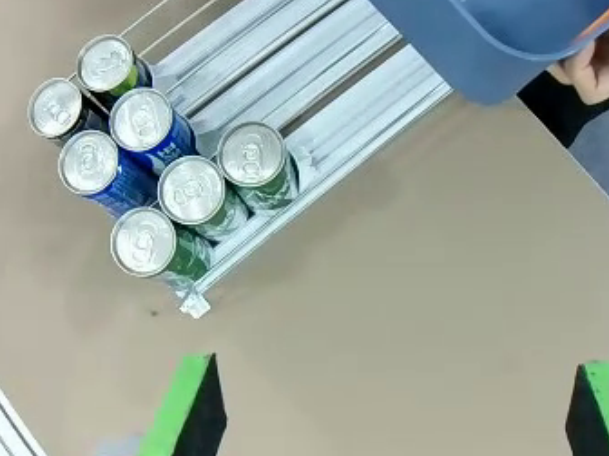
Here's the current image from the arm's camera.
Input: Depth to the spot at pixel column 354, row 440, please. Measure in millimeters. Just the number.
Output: 585
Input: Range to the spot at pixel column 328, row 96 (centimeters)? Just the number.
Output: 63.3
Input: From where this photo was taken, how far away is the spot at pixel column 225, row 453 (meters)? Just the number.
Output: 0.593
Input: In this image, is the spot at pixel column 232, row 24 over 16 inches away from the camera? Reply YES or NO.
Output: YES.
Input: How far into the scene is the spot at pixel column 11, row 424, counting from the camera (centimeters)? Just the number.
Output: 74.1
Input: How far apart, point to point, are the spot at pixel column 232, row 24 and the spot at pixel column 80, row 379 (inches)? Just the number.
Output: 15.3
